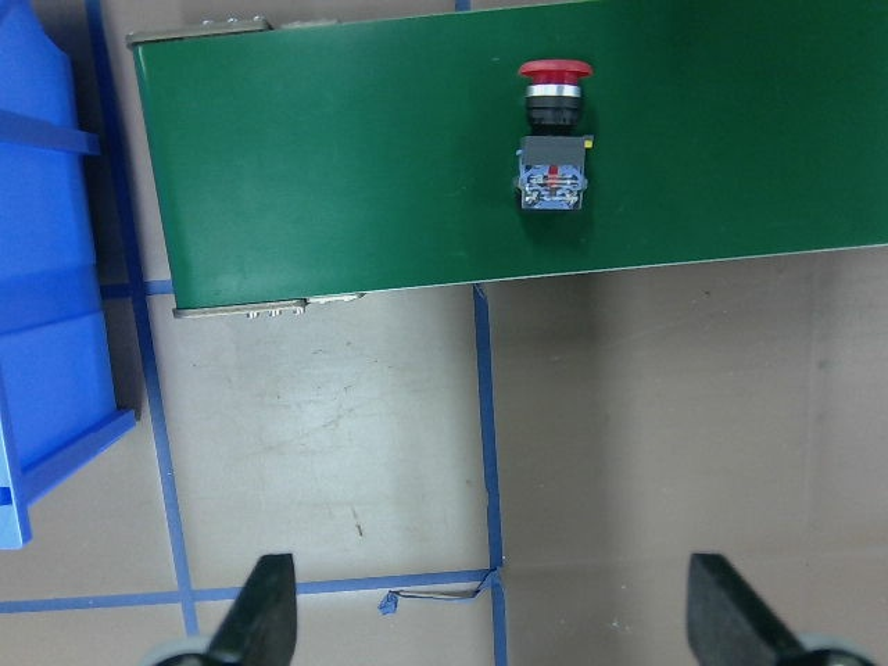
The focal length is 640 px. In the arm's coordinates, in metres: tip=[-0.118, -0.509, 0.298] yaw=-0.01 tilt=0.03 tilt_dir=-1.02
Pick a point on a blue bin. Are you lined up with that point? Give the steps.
Blue bin: at (60, 416)
Spot straight below the gripper: (460, 356)
Gap right in the picture ≈ -0.247 m
Gap up in the picture ≈ -0.018 m
Picture right, in the arm's axes = (cos(yaw), sin(yaw)) = (cos(-0.01), sin(-0.01)) = (1.000, -0.010)
Picture up, in the arm's axes = (-sin(yaw), cos(yaw)) = (0.010, 1.000)
Move = gap right * picture right + gap up * picture up = -0.247 * (1.000, -0.010) + (-0.018) * (0.010, 1.000) = (-0.247, -0.016) m
New position = tip + move = (-0.118, -0.509) + (-0.247, -0.016) = (-0.365, -0.525) m
Distance to move = sqrt((-0.247)^2 + (-0.016)^2) = 0.248 m
Lined up (within 0.02 m)? 0.248 >= 0.02, so no
